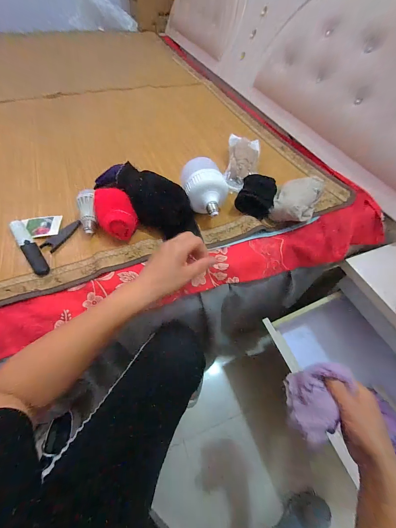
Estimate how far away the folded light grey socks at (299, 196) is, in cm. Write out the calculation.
Edges: (268, 218), (322, 180)
Actual size across the line of sight ≈ 14.3 cm
Size in pixels = sqrt((322 - 268)^2 + (218 - 180)^2) = 66 px
Focal length ≈ 220 px
Depth = focal length * actual size / size in pixels = 220 * 14.3 / 66 = 47.7 cm
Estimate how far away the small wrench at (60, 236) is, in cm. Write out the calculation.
Edges: (49, 250), (80, 221)
Actual size across the line of sight ≈ 8.8 cm
Size in pixels = sqrt((80 - 49)^2 + (250 - 221)^2) = 42 px
Depth = focal length * actual size / size in pixels = 220 * 8.8 / 42 = 46.1 cm
